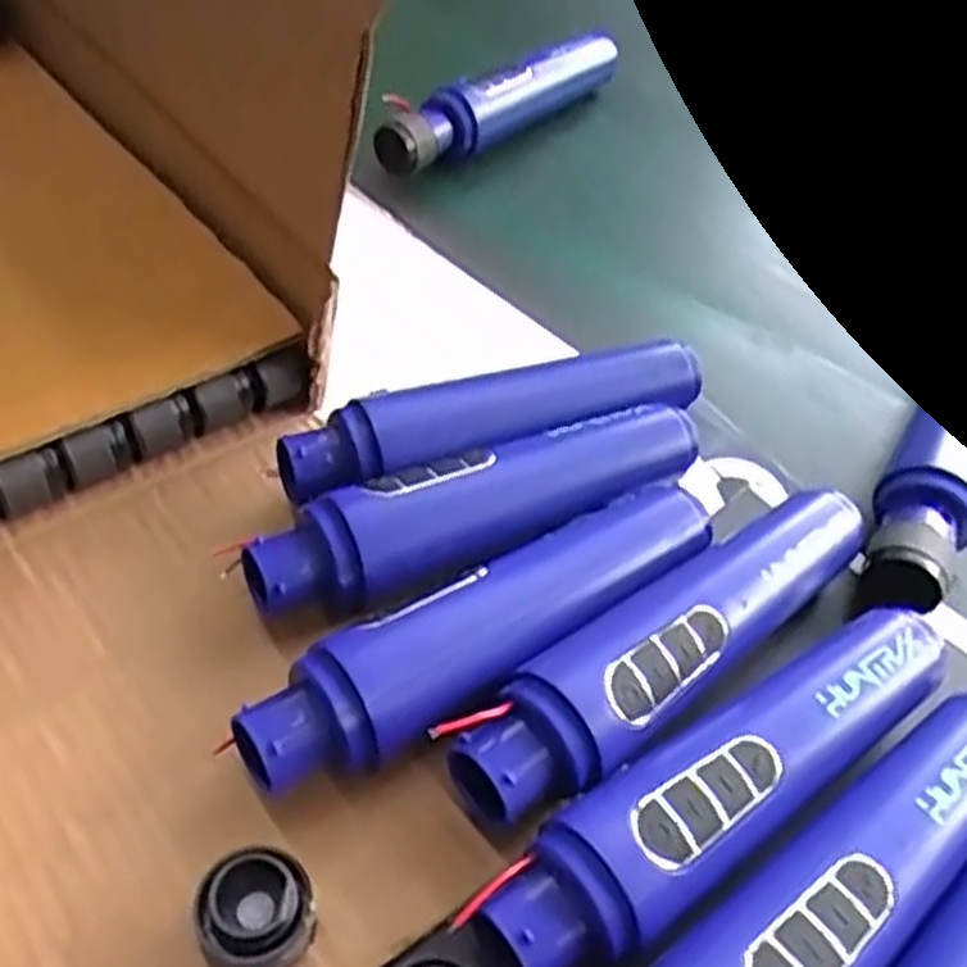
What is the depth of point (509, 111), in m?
0.568
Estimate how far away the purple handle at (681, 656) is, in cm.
32.0
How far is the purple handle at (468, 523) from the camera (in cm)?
35.0
